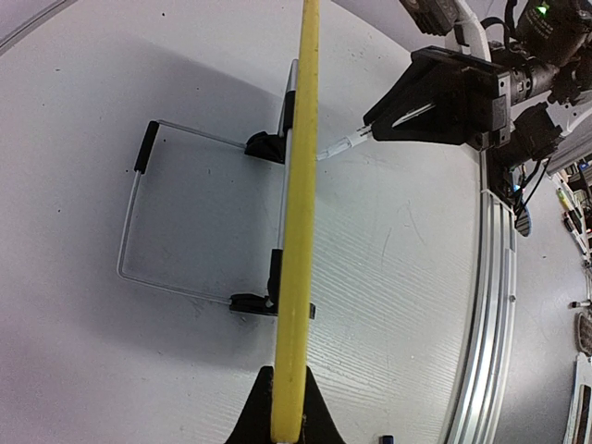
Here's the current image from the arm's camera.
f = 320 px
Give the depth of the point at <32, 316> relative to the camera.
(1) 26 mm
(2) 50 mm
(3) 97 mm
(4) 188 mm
4
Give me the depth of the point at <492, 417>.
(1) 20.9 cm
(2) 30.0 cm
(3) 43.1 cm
2
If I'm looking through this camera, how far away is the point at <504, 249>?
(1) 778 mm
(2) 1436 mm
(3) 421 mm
3
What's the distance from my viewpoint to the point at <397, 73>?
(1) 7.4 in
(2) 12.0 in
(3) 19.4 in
3
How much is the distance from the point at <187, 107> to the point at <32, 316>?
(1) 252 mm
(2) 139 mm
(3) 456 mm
1
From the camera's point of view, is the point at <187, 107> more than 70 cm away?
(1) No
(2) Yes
1
